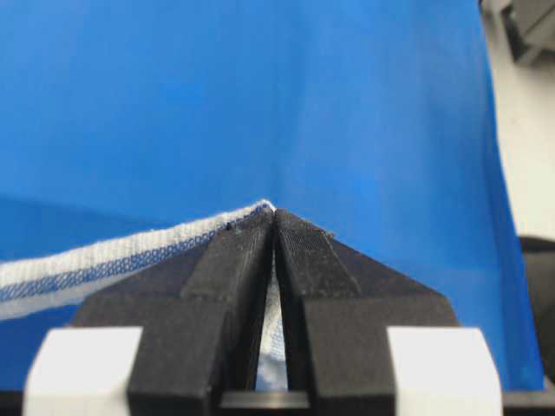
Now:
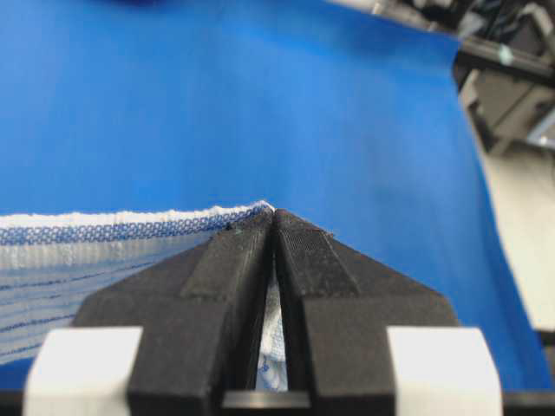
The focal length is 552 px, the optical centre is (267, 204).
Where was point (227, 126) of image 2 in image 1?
[249, 32]
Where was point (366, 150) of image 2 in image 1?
[380, 59]
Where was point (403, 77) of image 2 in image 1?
out of view
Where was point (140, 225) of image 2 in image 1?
moved
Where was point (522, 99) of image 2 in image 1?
out of view
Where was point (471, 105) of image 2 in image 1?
[504, 10]
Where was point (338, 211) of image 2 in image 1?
[349, 117]
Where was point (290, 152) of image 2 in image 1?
[307, 59]
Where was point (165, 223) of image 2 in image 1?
moved
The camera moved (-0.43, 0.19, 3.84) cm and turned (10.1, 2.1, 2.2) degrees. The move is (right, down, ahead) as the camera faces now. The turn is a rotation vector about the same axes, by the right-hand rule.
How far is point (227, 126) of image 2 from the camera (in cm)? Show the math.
In image 1: (249, 32)
Lens distortion: small
Corrected for the turn = (249, 32) rotated by (-10.1, -2.1, -2.2) degrees = (225, 135)
Shift in y = 135 - 126 = 9 px, too small to triangulate
Depth by eye ~ 39.0 cm
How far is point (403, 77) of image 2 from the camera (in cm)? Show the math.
In image 1: out of view, so can't triangulate
Depth by eye ~ 49.0 cm
